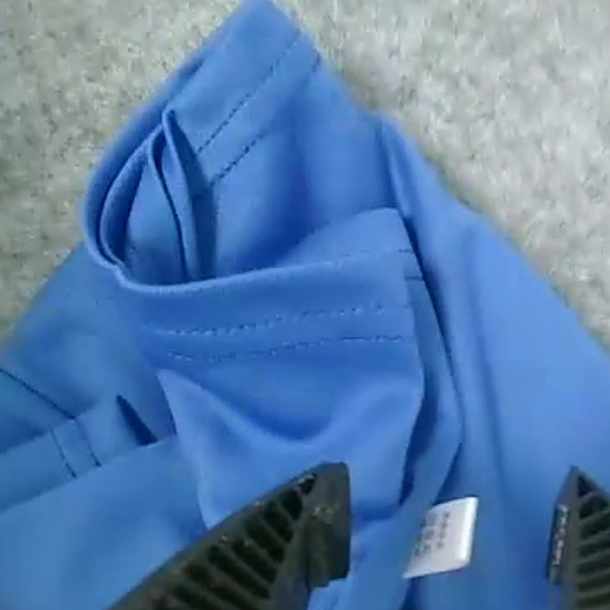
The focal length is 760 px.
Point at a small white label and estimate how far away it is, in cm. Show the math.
Location: (438, 540)
Opposite edges: (434, 574), (462, 498)
Size in the image = √((462 - 434)² + (574 - 498)²) = 81 px
Real size ≈ 1.9 cm
Depth = focal length × real size / size in the image = 760 × 1.9 / 81 = 17.8 cm
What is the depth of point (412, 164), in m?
0.185
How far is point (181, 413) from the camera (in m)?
0.161
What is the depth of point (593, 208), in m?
0.197
